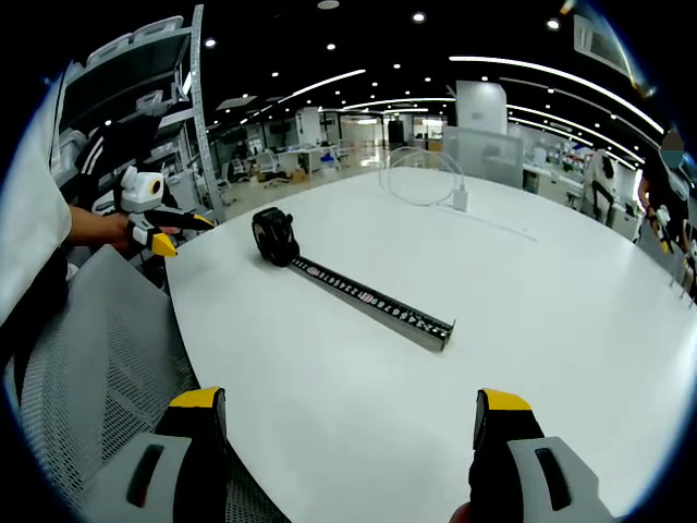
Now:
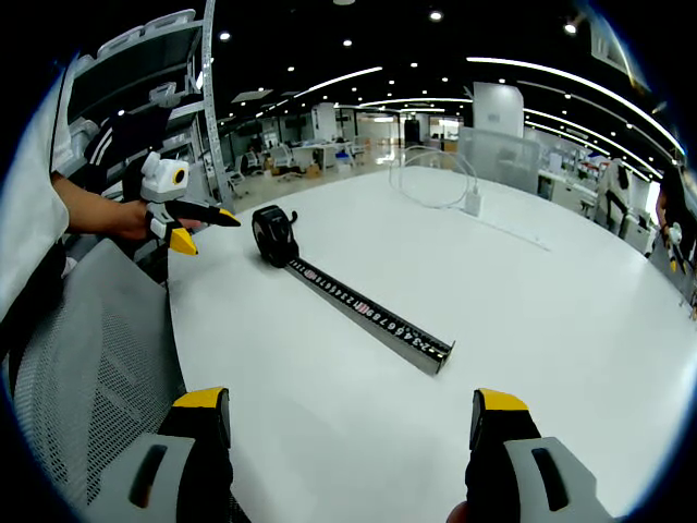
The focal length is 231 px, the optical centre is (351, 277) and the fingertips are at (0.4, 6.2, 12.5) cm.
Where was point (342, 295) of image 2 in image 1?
[346, 288]
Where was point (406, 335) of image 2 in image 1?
[410, 318]
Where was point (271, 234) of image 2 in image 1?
[273, 235]
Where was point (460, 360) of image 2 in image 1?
[461, 338]
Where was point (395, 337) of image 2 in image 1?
[400, 321]
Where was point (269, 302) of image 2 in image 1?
[271, 299]
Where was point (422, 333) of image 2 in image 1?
[424, 316]
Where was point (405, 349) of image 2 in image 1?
[410, 330]
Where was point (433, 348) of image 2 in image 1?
[436, 328]
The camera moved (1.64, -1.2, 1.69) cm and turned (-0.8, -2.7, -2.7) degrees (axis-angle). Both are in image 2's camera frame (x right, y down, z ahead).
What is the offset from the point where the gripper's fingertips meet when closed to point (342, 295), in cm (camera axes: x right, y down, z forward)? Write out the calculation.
Same point in image 1: (346, 288)
Lens distortion: small
Corrected for the turn = (346, 288) rotated by (0.8, 2.7, 2.7) degrees = (356, 285)
Parallax in x = 356 − 342 = 14 px
Pixels from centre = 356 − 351 = 5 px
Depth = (focal length × move right − pixels from centre × move ahead) / parallax = (231 × 1.64 − 5 × 1.69) / 14 = (378.84 − 8.45) / 14 = 370.39 / 14 = 26.5 cm
Right of the camera = (x − centre x) × depth / focal length = (342 − 351) × 26.5 / 231 = -1.0 cm
Down from the camera = (y − centre y) × depth / focal length = (295 − 277) × 26.5 / 231 = 2.1 cm
From the fingertips = (right, down, depth) − fingertips = (-1.0, 2.1, 26.5) − (0.4, 6.2, 12.5) = (-1.4, -4.1, 14.0) cm
Between the fingers? no
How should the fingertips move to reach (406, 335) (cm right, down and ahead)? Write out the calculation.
Same point in image 1: (410, 318)
Lens distortion: small
Corrected for the turn = (410, 318) rotated by (0.8, 2.7, 2.7) degrees = (420, 318)
Parallax in y = 318 − 335 = -17 px
Pixels from centre = 318 − 277 = 41 px
Depth = (focal length × move down − pixels from centre × move ahead) / parallax = (231 × (-1.2) − 41 × 1.69) / (-17) = (-277.2 − 69.29) / (-17) = -346.49 / (-17) = 20.4 cm
Right of the camera ≈ 5.1 cm
Down from the camera ≈ 5.3 cm
From the fingertips = (right, down, depth) − fingertips = (5.1, 5.3, 20.4) − (0.4, 6.2, 12.5) = (4.7, -0.9, 7.9) cm
Between the fingers? no
